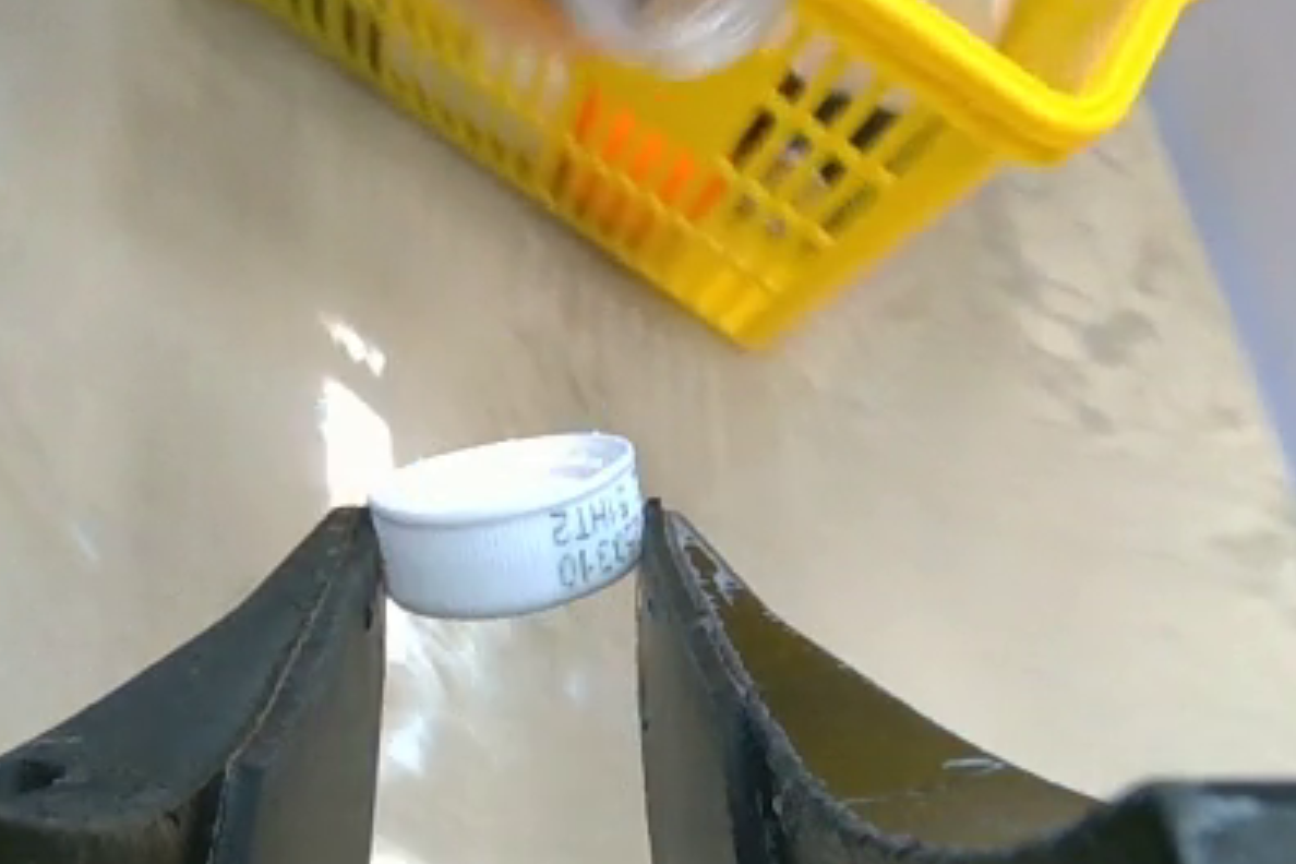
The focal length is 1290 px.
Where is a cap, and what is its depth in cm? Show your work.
Position in the image: (508, 522)
Edges: (383, 554), (643, 502)
Size in pixels = √((643 − 383)² + (554 − 502)²) = 265 px
True size ≈ 2.8 cm
Depth = focal length × true size ÷ size in pixels = 1290 × 2.8 ÷ 265 = 13.6 cm
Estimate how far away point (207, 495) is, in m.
0.522
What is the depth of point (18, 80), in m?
0.585
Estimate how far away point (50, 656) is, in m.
0.483
